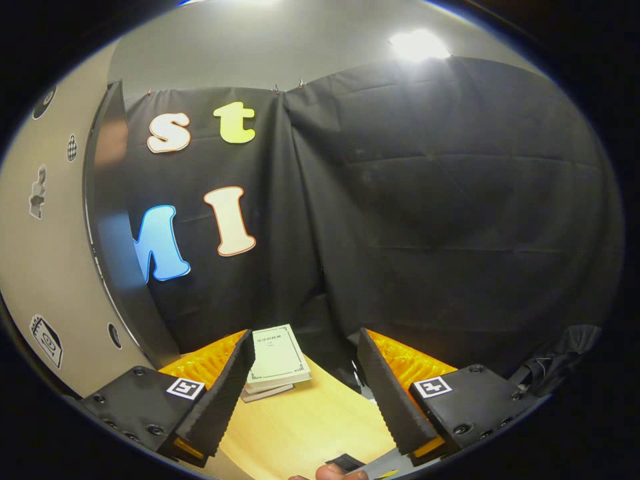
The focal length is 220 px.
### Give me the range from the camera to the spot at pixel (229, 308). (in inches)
The camera is 28.7 inches from the spot at pixel (229, 308).

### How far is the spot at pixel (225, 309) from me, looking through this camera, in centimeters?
71.8 centimeters.

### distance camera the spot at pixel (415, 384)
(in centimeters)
Around 6.6 centimeters.

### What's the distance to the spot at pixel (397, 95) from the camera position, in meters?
It's 0.552 meters away.

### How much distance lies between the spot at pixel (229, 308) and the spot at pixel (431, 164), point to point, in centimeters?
Approximately 92.1 centimeters.

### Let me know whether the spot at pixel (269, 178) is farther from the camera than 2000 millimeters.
No.

